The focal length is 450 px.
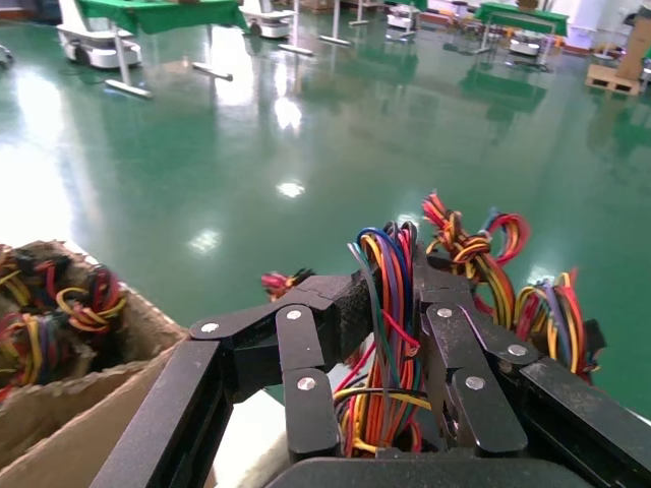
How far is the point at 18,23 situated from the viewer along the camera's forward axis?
4743mm

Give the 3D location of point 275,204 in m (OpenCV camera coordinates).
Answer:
(-0.252, -0.200, 2.321)

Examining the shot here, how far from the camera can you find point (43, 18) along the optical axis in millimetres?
4603

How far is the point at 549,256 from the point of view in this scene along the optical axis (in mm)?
2065

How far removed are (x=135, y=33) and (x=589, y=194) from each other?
3.244 m

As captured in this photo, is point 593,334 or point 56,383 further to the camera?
point 56,383

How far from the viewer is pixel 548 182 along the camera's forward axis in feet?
8.763

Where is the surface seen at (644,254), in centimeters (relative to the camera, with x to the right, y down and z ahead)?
(162.7, 5.4, 210.0)

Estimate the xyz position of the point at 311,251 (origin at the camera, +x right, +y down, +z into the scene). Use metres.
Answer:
(-0.057, 0.035, 2.022)

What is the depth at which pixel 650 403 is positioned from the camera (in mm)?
1412

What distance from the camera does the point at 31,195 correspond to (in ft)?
7.455

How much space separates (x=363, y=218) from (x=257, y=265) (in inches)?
24.59

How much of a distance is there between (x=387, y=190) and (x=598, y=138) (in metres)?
1.998

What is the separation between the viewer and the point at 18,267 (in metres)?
0.498

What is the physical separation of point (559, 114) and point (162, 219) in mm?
3298

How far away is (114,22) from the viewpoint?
3.271m

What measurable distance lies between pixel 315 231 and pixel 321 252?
16.9cm

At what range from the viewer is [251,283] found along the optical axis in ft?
6.037

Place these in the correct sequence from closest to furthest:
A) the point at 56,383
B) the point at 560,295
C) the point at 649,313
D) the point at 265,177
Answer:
the point at 560,295 < the point at 56,383 < the point at 649,313 < the point at 265,177

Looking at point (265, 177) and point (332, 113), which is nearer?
point (265, 177)

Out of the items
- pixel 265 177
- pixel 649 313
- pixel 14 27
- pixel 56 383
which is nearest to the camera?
pixel 56 383

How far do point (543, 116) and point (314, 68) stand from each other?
2.105m

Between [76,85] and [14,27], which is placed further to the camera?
[14,27]
